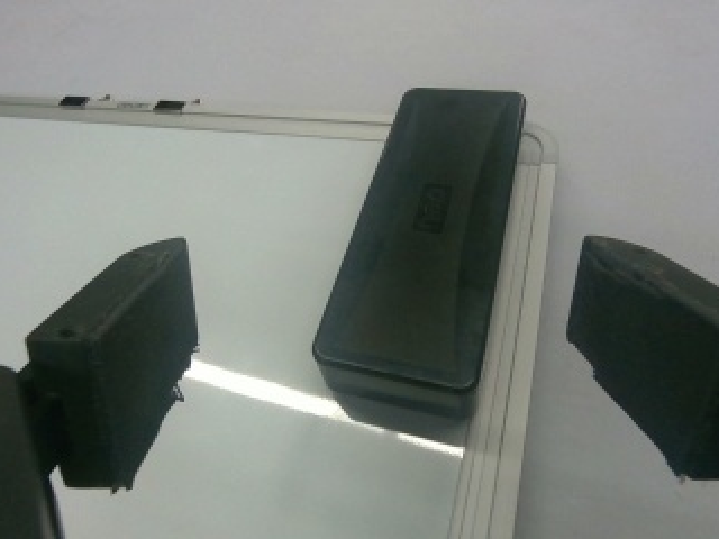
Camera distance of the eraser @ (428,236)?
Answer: Close to 16.5 cm.
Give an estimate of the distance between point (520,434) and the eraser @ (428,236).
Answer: Around 6.8 cm, point to point.
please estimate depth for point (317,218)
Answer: I'd say 21.9 cm.
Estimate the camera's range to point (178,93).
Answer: Point (178,93) sits about 29.6 cm away.
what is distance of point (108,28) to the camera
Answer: It's 36.0 cm away.
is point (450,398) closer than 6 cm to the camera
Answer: No.
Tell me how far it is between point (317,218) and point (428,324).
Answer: Just about 9.0 cm.
